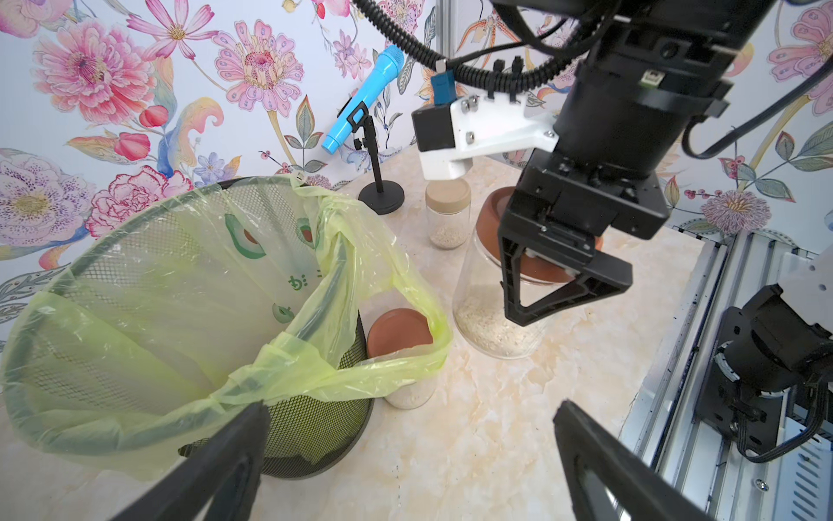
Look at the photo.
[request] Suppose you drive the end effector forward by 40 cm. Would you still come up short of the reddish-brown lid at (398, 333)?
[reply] No.
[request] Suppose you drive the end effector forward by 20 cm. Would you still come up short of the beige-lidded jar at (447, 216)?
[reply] Yes.
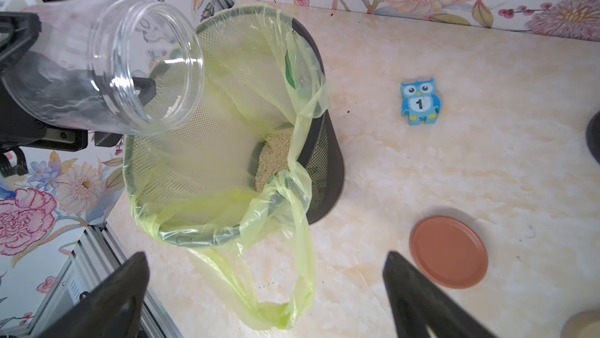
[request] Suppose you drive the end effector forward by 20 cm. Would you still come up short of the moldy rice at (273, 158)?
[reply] Yes.
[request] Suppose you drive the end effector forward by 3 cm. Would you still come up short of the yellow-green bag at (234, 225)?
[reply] Yes.
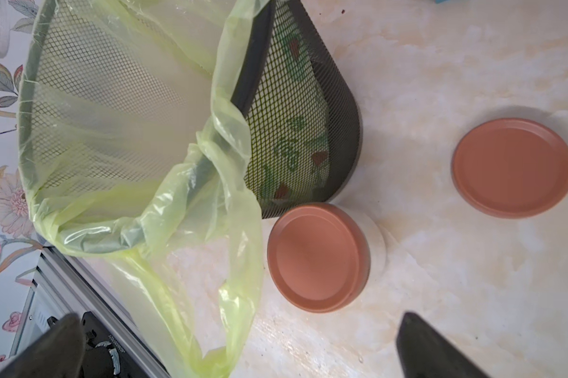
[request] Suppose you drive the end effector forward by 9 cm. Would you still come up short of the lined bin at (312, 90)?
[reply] Yes.
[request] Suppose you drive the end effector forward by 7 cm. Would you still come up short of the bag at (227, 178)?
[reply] No.
